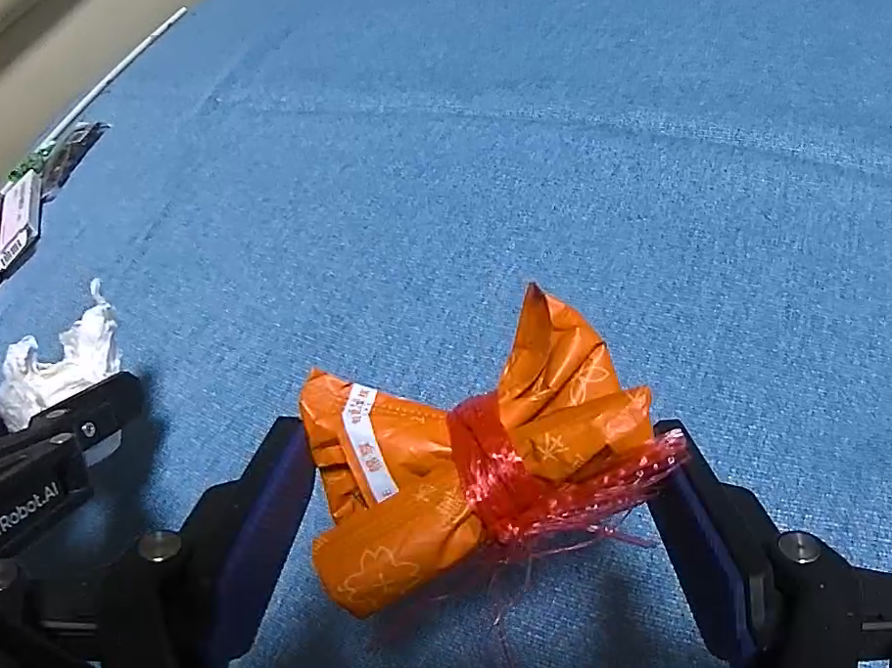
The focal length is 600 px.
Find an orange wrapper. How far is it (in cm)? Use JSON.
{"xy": [556, 448], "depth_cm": 10.0}
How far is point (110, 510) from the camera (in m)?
0.204
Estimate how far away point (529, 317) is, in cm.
11.9
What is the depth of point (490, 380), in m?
0.201
